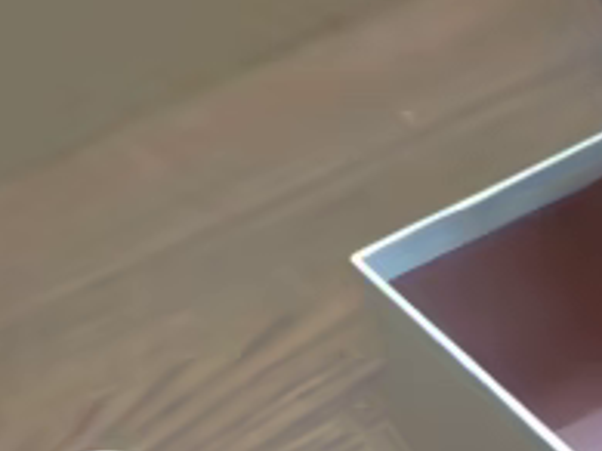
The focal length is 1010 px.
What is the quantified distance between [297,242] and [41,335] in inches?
4.79

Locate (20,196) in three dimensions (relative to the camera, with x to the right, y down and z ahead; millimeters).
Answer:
(-164, -17, 569)

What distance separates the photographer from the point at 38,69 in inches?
22.57

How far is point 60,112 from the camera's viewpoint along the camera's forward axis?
589mm

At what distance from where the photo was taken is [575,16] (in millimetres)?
558

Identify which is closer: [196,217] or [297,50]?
[196,217]

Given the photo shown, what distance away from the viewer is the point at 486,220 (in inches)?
11.04

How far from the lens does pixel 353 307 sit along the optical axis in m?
0.40

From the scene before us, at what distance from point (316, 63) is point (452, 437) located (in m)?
0.37

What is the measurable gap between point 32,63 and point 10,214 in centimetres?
9.2

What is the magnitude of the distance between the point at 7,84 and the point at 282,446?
315 millimetres

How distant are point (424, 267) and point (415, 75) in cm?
29.2

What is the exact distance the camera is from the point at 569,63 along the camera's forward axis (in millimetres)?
518

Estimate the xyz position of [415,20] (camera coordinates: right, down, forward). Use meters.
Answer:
(0.061, -0.119, 0.612)

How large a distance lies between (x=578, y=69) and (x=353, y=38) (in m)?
0.15

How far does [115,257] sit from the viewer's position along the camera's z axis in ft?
1.58

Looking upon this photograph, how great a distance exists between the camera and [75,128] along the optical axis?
23.55 inches

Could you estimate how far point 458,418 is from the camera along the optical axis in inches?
9.94

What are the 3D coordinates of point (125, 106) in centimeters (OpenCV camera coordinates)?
(-10.8, -7.3, 60.6)
